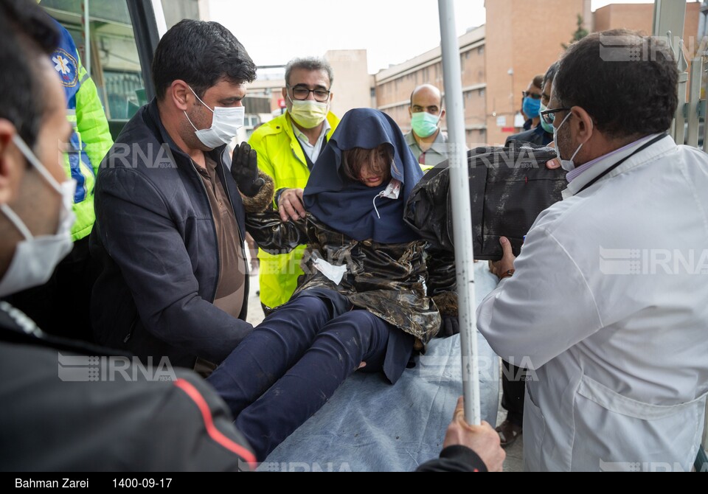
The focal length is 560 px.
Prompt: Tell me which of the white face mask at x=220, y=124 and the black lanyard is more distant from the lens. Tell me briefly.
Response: The white face mask is further away.

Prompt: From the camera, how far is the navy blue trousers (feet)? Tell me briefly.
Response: The camera is 4.1 feet from the navy blue trousers.

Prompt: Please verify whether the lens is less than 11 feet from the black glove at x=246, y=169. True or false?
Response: True.

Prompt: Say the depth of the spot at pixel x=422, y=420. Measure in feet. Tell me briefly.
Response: Estimated at 4.4 feet.

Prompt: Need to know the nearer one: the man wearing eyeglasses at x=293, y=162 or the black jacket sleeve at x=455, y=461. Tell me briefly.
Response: the black jacket sleeve

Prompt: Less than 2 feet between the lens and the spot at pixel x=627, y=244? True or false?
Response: False.

